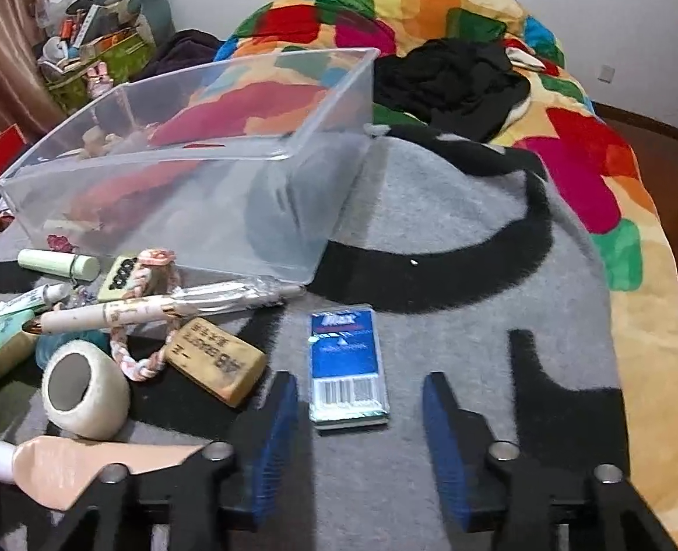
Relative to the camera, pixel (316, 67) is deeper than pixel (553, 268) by 0.069 m.
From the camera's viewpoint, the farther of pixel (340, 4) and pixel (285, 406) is pixel (340, 4).
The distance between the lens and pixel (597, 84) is 1.292 m.
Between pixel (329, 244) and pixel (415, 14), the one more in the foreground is pixel (329, 244).
